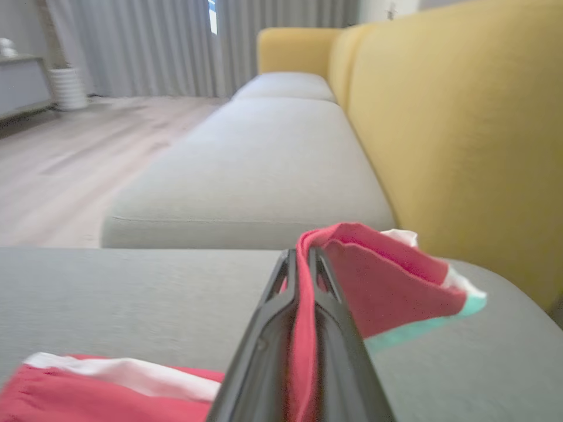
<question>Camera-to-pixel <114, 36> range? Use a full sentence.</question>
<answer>Pixel <114, 36> lies at roughly 3.291 m from the camera.</answer>
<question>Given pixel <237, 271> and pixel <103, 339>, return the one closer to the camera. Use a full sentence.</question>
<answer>Between pixel <237, 271> and pixel <103, 339>, the one more in the foreground is pixel <103, 339>.</answer>
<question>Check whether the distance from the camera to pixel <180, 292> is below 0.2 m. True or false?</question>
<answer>false</answer>
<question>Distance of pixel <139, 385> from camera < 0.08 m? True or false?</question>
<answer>false</answer>
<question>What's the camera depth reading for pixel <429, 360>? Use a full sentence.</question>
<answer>From the viewpoint of this photo, pixel <429, 360> is 0.230 m away.</answer>
